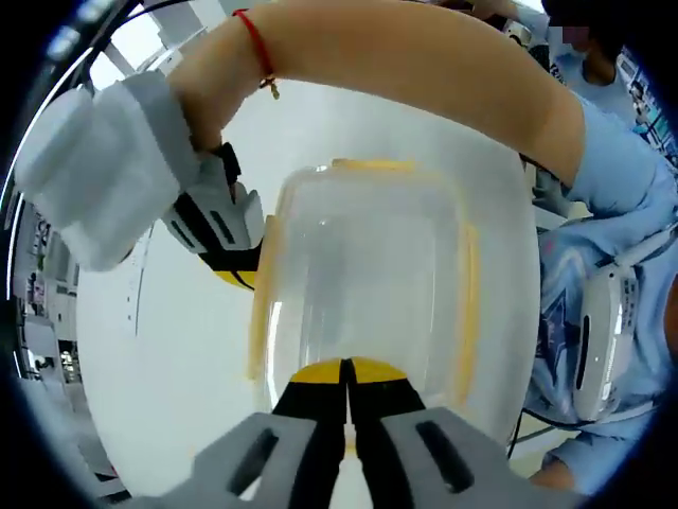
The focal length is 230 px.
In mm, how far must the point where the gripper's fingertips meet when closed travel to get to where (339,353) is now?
85

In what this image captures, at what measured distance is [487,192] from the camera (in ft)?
0.707

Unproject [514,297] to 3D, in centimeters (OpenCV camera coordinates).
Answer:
(18.1, 4.7, 18.4)

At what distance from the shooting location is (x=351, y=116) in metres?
0.270

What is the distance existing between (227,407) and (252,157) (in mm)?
333

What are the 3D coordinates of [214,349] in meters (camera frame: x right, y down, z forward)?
(-0.155, 0.115, 0.216)

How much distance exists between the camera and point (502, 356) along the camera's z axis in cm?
17.1

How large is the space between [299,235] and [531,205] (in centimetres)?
28.5

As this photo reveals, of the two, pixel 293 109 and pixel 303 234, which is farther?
pixel 293 109

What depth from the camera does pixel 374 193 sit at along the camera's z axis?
0.735 feet

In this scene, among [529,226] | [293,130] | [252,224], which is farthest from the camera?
[293,130]

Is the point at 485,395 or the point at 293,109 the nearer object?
the point at 485,395

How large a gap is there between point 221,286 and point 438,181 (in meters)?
0.276

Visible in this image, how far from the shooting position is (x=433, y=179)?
226mm

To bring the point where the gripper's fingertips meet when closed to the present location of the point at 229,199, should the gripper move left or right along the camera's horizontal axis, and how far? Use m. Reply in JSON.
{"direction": "left", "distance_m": 0.058}

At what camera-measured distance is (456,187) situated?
22.2 cm

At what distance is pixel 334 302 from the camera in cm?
20.9

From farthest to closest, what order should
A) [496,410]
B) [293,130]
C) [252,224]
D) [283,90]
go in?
[283,90] > [293,130] > [496,410] > [252,224]

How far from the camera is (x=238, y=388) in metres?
0.200

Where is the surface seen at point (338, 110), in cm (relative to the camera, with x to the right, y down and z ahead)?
(-0.9, -20.5, 27.6)

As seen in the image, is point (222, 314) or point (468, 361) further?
point (222, 314)

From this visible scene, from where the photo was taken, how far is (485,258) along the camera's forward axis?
7.87 inches

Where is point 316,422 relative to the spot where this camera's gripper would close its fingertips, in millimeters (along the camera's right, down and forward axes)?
(-6, 0, -72)

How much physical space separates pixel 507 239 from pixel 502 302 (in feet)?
0.232

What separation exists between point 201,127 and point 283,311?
0.179 meters

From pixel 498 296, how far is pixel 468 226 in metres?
0.081

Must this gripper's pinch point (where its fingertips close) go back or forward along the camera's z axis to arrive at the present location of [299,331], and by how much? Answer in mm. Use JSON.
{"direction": "forward", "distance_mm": 82}
